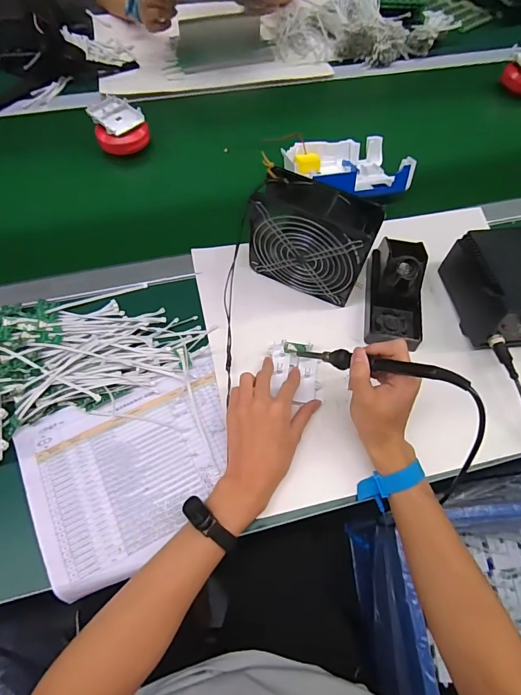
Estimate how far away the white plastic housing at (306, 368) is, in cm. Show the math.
Edges: (295, 342), (295, 404)
Real span ≈ 7.7 cm
Span in the image = 404 - 342 = 62 px
Focal length ≈ 390 px
Depth = focal length * real span / span in the image = 390 * 7.7 / 62 = 48.4 cm
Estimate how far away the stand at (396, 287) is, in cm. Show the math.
Edges: (418, 242), (411, 351)
Real span ≈ 15.1 cm
Span in the image = sqrt((418 - 411)^2 + (351 - 242)^2) = 109 px
Depth = focal length * real span / span in the image = 390 * 15.1 / 109 = 54.0 cm
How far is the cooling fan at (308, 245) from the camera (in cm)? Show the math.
Edges: (249, 202), (370, 252)
Real span ≈ 17.2 cm
Span in the image = sqrt((370 - 249)^2 + (252 - 202)^2) = 131 px
Depth = focal length * real span / span in the image = 390 * 17.2 / 131 = 51.2 cm
